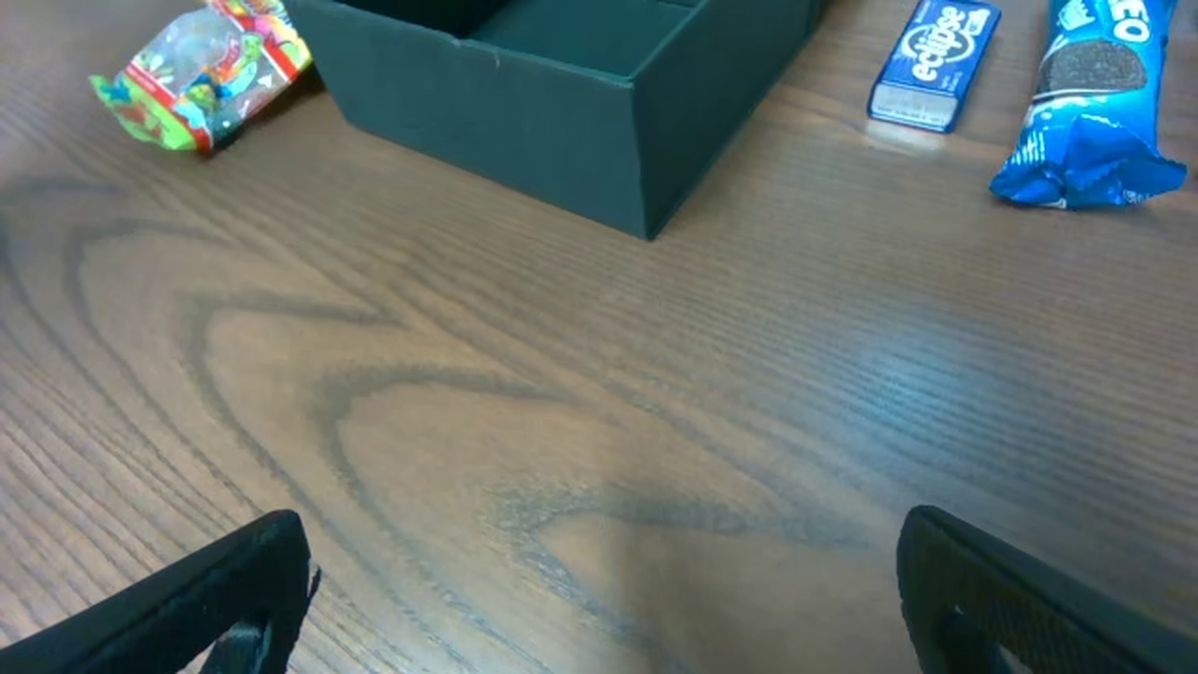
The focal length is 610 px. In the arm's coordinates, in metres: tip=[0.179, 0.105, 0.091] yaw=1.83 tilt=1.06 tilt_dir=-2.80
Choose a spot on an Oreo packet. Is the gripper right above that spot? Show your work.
Oreo packet: pixel (1088, 161)
Going straight down, the gripper lands at: (645, 658)
Gap right in the picture ≈ 0.175 m
Gap up in the picture ≈ 0.155 m
Picture right, in the arm's axes = (cos(yaw), sin(yaw)) = (cos(1.83), sin(1.83)) = (-0.256, 0.967)
Picture up, in the arm's axes = (-sin(yaw), cos(yaw)) = (-0.967, -0.256)
Move = gap right · picture right + gap up · picture up = 0.175 · (-0.256, 0.967) + 0.155 · (-0.967, -0.256) = (-0.195, 0.130) m
New position = tip + move = (0.179, 0.105) + (-0.195, 0.130) = (-0.016, 0.235) m
Distance to move = √((-0.195)² + 0.130²) = 0.234 m
Lined up (within 0.02 m)? 0.234 ≥ 0.02, so no
